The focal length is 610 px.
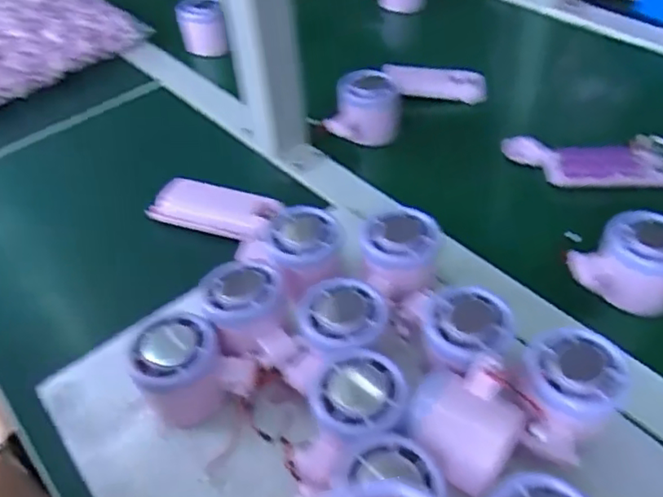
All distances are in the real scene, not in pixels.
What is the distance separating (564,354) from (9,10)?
72.6 cm

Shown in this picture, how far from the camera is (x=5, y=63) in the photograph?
70.5 cm

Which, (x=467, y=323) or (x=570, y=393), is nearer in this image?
(x=570, y=393)

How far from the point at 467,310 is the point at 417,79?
0.37m

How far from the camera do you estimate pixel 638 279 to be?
1.425 ft

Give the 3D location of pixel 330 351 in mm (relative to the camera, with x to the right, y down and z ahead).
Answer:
(0, 62, 369)

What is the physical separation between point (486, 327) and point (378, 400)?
8.4cm

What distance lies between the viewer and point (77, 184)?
895 millimetres

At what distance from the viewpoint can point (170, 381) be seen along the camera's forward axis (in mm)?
363

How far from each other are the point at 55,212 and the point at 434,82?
60.6 cm

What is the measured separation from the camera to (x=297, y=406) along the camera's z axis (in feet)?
1.31

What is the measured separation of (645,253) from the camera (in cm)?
42.7

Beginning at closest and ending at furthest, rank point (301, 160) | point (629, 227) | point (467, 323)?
point (467, 323)
point (629, 227)
point (301, 160)

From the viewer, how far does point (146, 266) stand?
3.182ft

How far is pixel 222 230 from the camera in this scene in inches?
20.65

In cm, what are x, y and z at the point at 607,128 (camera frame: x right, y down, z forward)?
(36.7, -15.9, 80.6)

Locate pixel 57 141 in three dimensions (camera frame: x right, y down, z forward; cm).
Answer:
(-37.7, -14.8, 84.7)

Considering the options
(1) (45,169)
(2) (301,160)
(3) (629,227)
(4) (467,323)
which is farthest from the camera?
(1) (45,169)

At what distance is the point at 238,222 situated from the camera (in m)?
0.52

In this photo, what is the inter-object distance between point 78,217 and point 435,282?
692 mm

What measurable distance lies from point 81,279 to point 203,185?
0.54 metres

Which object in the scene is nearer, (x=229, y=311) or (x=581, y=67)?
(x=229, y=311)
